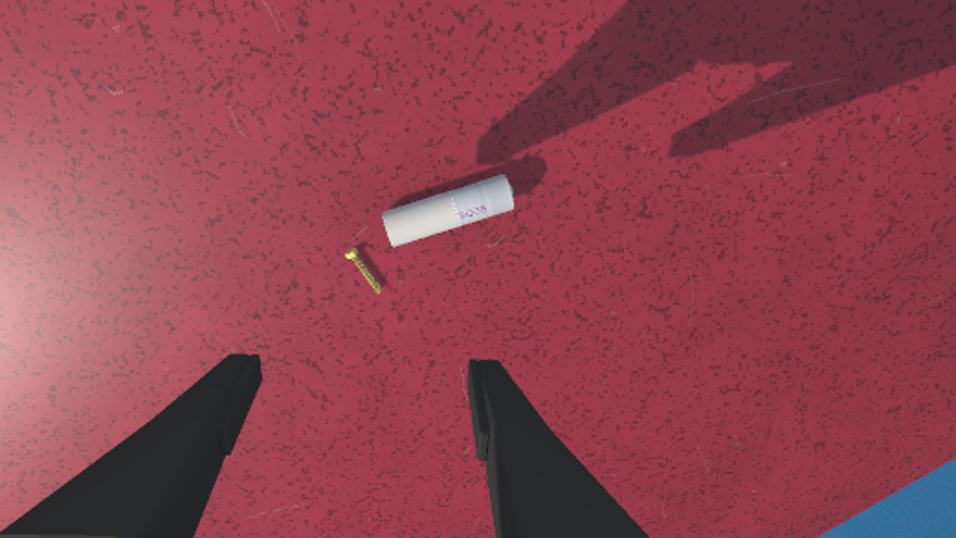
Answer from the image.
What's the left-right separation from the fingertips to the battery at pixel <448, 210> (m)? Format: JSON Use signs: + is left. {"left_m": -0.027}
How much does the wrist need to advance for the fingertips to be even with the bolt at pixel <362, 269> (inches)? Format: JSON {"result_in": 2.8}
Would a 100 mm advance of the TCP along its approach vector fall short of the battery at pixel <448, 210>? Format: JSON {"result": false}
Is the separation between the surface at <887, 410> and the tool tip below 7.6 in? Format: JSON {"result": false}
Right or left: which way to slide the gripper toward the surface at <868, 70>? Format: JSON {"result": "right"}
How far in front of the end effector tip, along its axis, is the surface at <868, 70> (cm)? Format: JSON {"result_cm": 9.2}
